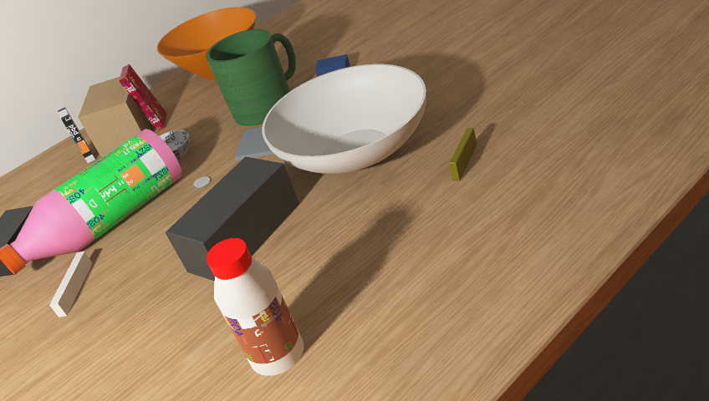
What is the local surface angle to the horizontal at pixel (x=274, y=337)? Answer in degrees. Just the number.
90
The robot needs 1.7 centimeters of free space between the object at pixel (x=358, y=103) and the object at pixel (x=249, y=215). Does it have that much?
No.
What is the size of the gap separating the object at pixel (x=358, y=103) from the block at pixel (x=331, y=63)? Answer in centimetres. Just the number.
10.4
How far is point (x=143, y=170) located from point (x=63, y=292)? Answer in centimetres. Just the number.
15.8
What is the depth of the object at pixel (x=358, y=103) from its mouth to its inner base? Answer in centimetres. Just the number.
5.5
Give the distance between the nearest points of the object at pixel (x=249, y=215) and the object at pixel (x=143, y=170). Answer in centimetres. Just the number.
11.1
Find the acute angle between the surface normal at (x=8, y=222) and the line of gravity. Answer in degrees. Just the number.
0
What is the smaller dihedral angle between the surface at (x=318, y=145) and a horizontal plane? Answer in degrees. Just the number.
31
